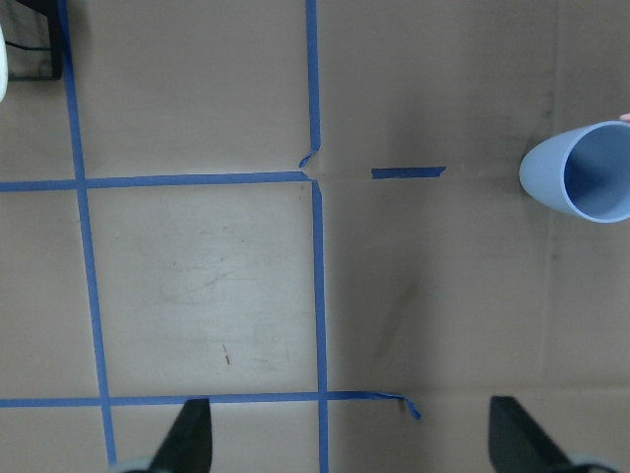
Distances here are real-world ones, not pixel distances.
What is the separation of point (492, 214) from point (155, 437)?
0.439 metres

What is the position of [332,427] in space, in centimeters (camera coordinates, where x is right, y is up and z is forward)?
(1.4, -21.2, 50.4)

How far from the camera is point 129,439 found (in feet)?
1.667

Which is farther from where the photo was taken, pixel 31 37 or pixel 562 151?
pixel 31 37

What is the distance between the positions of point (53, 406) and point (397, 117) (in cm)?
48.3

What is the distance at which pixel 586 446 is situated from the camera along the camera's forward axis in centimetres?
50.6

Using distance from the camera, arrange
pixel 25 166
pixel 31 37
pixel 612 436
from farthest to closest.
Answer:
1. pixel 612 436
2. pixel 25 166
3. pixel 31 37

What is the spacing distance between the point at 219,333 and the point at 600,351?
0.410 meters

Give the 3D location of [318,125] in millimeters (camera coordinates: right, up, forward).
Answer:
(-1, 109, 451)

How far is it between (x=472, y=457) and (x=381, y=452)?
103 mm

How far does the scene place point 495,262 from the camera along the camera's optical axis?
472 millimetres

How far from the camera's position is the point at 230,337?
1.600 feet

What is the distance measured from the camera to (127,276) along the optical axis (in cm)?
47.7

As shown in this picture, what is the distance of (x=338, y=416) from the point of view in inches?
19.75

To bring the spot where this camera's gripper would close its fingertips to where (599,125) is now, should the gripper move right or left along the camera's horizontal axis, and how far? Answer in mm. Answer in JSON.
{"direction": "right", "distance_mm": 204}

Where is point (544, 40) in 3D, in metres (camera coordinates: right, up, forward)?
(0.217, 0.188, 0.437)

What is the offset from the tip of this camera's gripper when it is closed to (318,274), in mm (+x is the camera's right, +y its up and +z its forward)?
(-13, 18, 315)

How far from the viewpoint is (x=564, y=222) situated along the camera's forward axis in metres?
0.466

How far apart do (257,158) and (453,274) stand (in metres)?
0.234

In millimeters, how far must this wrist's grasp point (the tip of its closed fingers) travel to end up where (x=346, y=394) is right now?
356

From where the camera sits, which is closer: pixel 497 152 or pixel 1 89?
pixel 1 89

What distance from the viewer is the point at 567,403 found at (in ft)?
1.633

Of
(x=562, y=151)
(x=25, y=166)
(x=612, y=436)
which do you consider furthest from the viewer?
(x=612, y=436)

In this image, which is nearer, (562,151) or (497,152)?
(562,151)

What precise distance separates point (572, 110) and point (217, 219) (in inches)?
14.57

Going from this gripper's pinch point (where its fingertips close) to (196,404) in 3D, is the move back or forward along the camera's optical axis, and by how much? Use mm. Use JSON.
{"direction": "back", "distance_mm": 23}

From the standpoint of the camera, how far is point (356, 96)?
446 mm
